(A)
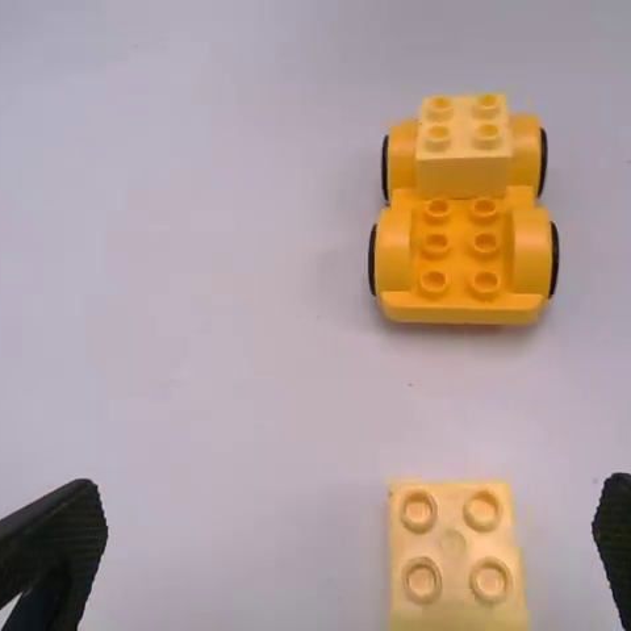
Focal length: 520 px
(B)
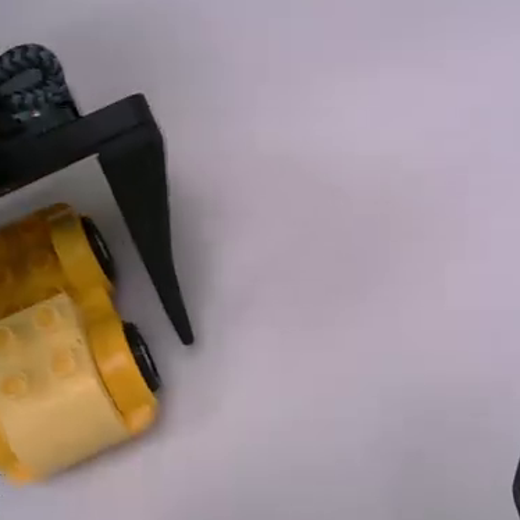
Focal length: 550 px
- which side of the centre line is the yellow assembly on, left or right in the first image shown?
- right
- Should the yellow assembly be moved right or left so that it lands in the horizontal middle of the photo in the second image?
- right
